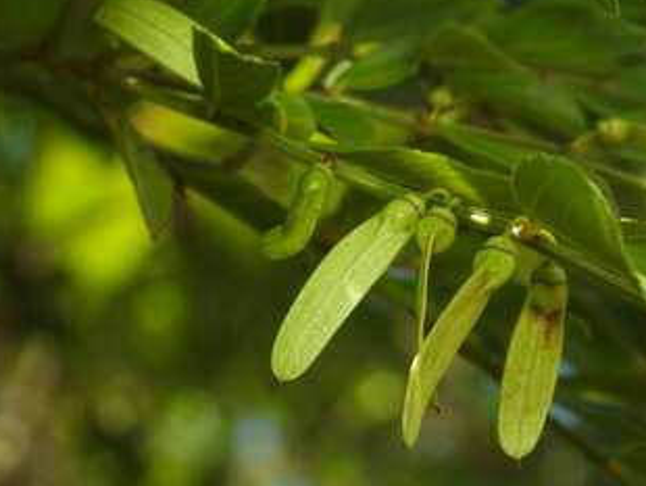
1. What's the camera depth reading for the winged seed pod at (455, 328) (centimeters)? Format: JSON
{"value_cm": 38.9}
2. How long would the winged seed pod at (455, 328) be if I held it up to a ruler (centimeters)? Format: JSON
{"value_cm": 4.1}
